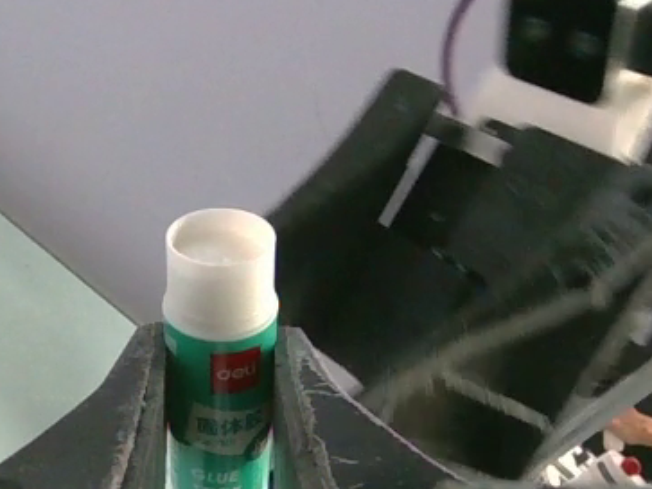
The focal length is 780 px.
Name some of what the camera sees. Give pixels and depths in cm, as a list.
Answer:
- glue stick (221, 421): 14.2 cm

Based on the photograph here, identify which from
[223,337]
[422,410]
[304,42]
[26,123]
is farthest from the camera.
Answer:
[26,123]

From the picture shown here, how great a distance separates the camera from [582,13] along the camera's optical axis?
0.250 meters

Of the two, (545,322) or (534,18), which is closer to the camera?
(545,322)

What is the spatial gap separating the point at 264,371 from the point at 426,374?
0.077 meters

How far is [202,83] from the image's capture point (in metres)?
0.811

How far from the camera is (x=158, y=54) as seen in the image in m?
0.806

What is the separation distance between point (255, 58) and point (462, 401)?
2.056ft

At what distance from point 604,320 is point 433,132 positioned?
8.5 centimetres

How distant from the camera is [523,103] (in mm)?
274

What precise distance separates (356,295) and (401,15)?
21.76 inches

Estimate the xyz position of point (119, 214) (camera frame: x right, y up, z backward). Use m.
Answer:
(-0.240, 0.034, -0.874)

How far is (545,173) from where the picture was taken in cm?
25.4

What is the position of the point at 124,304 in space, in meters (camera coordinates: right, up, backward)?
(-0.242, -0.072, -0.906)

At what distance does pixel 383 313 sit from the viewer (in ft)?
0.874

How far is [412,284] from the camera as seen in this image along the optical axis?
0.264 metres

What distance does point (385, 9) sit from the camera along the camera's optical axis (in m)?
0.767

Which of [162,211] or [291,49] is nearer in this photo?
[291,49]
